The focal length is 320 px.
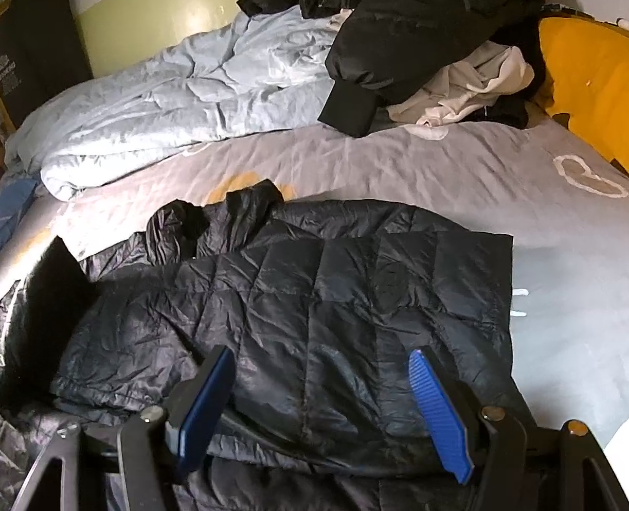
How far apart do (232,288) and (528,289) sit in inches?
9.82

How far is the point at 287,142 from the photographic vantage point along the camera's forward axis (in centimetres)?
52.0

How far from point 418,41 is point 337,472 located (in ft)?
1.85

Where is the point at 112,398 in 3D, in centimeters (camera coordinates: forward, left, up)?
(19.9, 16.4, -11.3)

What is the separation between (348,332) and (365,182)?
0.761 ft

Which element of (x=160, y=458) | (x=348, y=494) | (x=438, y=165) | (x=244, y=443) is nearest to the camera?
(x=160, y=458)

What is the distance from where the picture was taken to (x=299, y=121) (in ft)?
1.82

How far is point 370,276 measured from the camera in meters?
0.25

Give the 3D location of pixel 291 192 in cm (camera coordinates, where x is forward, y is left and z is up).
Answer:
(40.6, 2.9, 8.1)

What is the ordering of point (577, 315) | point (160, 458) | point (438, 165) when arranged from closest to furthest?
point (160, 458) → point (577, 315) → point (438, 165)

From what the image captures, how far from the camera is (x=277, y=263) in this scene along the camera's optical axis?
27.7cm

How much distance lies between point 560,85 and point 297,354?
0.70 meters

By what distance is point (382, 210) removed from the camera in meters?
0.28

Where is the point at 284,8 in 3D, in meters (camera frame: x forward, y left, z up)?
(0.618, 0.079, 0.625)

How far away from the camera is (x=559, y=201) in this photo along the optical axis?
11.49 inches

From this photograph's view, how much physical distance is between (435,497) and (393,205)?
0.24 meters

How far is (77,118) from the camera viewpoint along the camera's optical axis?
25.92 inches

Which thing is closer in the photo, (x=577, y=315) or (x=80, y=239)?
(x=577, y=315)

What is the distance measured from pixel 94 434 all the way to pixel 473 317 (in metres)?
0.21

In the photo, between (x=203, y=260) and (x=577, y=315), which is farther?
(x=203, y=260)

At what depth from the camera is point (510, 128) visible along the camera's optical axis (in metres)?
0.45

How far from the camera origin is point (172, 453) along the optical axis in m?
0.06

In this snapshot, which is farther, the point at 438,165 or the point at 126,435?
the point at 438,165
